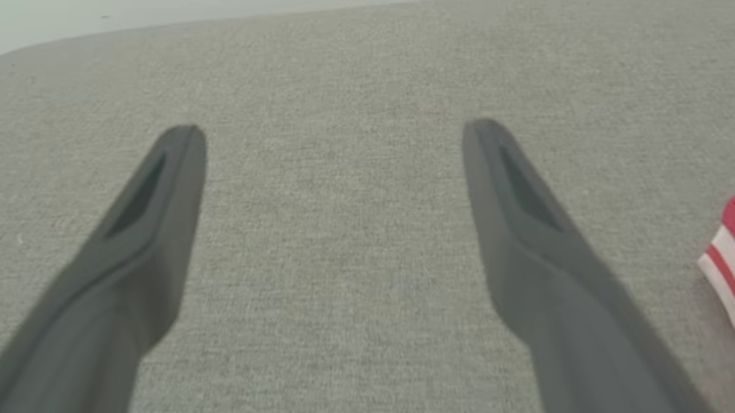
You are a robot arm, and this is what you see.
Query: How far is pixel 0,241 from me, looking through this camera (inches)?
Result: 12.4 inches.
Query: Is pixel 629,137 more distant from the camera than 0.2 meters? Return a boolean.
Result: True
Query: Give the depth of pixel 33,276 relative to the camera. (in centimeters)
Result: 29.1 centimeters.
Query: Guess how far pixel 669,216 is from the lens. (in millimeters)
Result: 263 millimeters.
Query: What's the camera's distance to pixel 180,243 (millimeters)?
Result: 93 millimeters.
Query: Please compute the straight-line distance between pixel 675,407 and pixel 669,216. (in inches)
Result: 8.7 inches.
